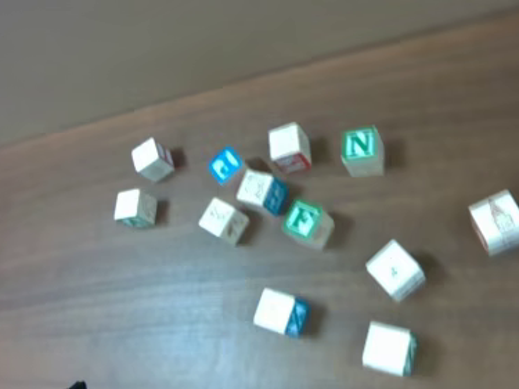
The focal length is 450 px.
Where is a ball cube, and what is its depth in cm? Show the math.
Location: (152, 158)
Edge pixels: (140, 144), (164, 176)
Span in the image = √((164 − 140)² + (176 − 144)²) = 40 px
True span ≈ 4.2 cm
Depth = focal length × true span / span in the image = 450 × 4.2 / 40 = 47.2 cm
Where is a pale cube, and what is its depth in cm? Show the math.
Location: (497, 216)
Edge pixels: (487, 198), (511, 246)
Span in the image = √((511 − 487)² + (246 − 198)²) = 54 px
True span ≈ 3.9 cm
Depth = focal length × true span / span in the image = 450 × 3.9 / 54 = 32.5 cm
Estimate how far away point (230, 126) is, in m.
0.487
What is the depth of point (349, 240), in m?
0.391
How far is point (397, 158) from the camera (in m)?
0.398
